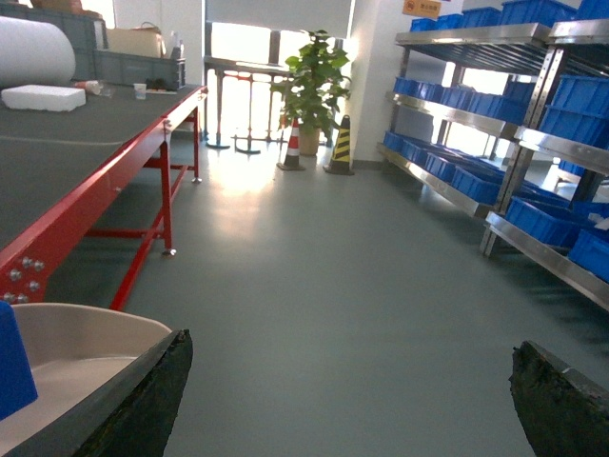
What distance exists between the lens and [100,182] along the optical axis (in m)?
1.022

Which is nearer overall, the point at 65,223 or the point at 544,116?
the point at 65,223

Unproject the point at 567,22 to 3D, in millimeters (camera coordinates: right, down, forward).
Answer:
(1325, -1107, 1967)

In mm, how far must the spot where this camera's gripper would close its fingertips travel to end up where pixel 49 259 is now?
840

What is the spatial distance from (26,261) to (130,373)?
766mm

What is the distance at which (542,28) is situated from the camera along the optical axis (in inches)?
84.50

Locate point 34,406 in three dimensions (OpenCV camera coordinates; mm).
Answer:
(-195, 120, 267)

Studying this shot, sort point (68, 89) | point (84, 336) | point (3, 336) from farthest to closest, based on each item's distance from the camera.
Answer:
point (68, 89)
point (84, 336)
point (3, 336)

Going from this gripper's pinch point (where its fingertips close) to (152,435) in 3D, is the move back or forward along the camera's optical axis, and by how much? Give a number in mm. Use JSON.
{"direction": "back", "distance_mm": 20}

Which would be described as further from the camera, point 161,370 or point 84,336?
point 84,336

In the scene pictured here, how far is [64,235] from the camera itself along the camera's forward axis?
816 mm

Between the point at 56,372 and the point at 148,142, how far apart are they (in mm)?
1413

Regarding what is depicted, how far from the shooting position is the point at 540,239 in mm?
2122

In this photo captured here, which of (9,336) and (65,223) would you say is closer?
(9,336)

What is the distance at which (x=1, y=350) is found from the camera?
248mm

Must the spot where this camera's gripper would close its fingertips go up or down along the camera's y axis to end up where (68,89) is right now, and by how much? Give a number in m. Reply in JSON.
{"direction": "up", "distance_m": 0.720}

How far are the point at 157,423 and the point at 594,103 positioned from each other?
2.388m

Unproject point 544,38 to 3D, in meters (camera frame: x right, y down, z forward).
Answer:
(1.332, -1.129, 2.167)

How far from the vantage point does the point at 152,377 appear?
0.259 feet

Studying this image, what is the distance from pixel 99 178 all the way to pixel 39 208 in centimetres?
21.2

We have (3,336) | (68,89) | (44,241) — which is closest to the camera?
(3,336)

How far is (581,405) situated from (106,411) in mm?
91

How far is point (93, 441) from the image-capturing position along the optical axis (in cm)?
6.4

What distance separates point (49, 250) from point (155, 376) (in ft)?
2.743

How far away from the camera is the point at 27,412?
0.858ft

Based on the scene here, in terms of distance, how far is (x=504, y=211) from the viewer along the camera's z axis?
2550mm

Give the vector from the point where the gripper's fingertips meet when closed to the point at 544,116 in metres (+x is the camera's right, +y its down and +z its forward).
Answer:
(1.310, -0.698, 2.044)
